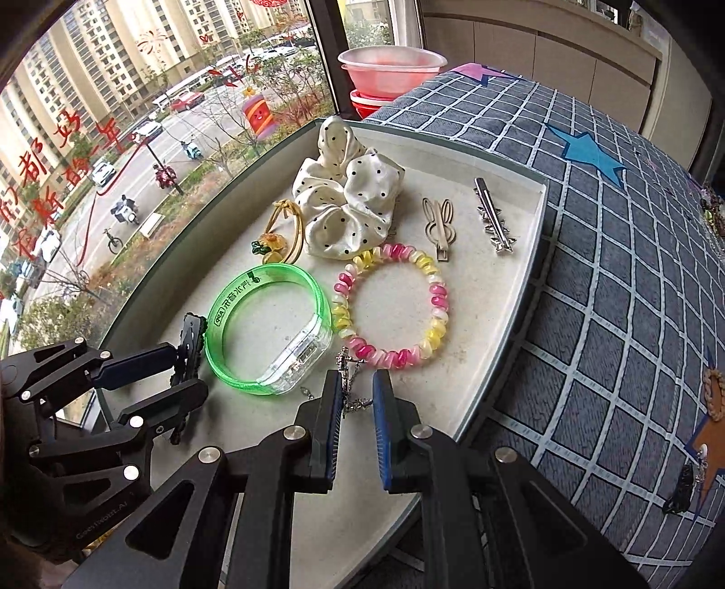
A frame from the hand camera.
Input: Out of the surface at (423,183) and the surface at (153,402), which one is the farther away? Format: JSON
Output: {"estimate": "surface at (423,183)"}
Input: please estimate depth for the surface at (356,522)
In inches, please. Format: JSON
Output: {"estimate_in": 4.1}
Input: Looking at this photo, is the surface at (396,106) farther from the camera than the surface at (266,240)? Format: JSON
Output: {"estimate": true}
